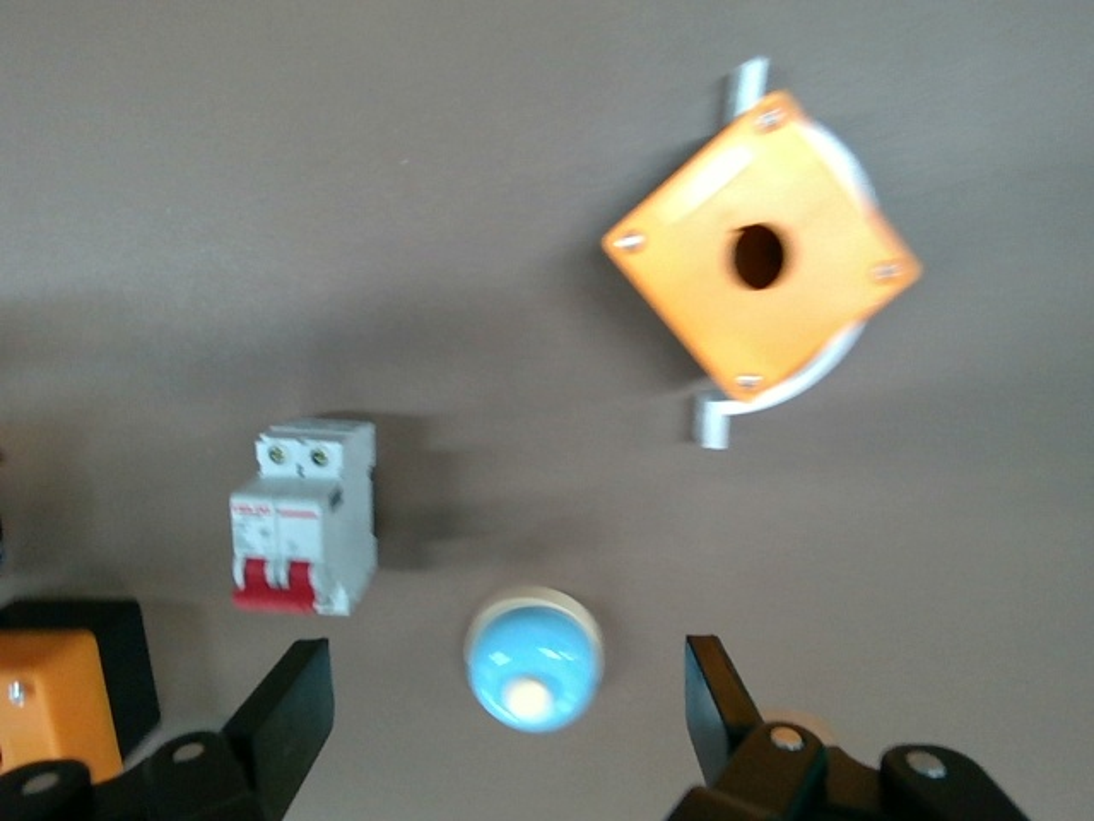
How wide is the blue dome where the fingers would close on it? Reply in plain English.

That'd be about 6.4 centimetres.

Depth to the blue dome, please. Reply in plain English.

Depth: 29.3 centimetres.

